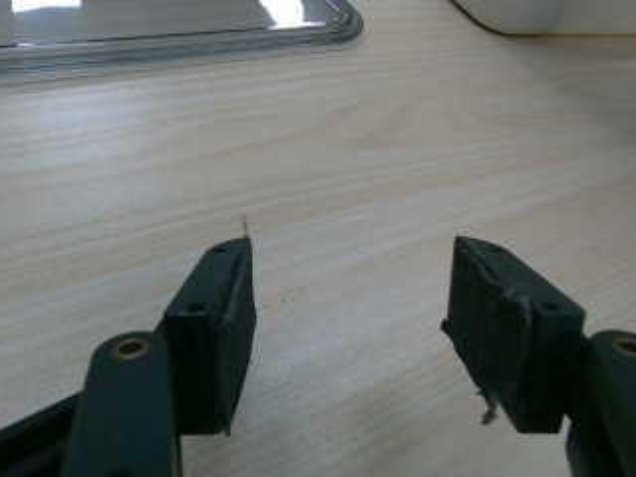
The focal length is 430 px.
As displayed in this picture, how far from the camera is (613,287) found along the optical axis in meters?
0.169

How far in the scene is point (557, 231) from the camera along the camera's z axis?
0.183m

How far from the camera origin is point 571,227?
0.186 metres

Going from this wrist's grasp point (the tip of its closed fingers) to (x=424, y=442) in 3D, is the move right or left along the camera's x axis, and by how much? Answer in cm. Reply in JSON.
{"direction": "right", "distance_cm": 1.9}

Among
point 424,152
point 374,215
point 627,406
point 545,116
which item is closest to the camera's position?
point 627,406

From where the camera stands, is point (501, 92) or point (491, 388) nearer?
point (491, 388)

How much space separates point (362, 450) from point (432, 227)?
0.088m

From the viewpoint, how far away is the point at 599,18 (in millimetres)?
306

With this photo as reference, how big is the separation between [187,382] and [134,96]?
0.466 feet

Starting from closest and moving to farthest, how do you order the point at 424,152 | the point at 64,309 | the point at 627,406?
the point at 627,406
the point at 64,309
the point at 424,152

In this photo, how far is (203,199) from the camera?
0.151 m

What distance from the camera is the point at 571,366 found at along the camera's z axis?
0.068 meters

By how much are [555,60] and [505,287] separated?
283 mm

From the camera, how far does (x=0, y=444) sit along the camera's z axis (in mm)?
58

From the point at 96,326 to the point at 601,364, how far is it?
0.376ft

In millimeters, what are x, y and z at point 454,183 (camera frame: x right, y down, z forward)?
(59, -24, 187)

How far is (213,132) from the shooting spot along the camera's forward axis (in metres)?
0.173

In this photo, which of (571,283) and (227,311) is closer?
(227,311)

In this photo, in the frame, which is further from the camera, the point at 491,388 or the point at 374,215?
the point at 374,215

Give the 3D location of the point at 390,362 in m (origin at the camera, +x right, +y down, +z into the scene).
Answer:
(0.022, 0.037, 0.128)

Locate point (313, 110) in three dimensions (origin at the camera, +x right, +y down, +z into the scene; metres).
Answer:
(-0.002, -0.058, 0.196)

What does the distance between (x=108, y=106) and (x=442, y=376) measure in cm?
15.7

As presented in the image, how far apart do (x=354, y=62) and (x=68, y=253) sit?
170 millimetres

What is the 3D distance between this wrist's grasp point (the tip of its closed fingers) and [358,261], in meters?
0.036

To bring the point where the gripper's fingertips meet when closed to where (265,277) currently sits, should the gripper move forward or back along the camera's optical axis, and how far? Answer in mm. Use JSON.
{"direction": "forward", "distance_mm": 24}

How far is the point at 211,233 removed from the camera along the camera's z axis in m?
0.143

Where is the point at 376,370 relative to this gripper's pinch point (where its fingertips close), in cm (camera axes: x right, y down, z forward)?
(0.8, 3.1, 1.2)
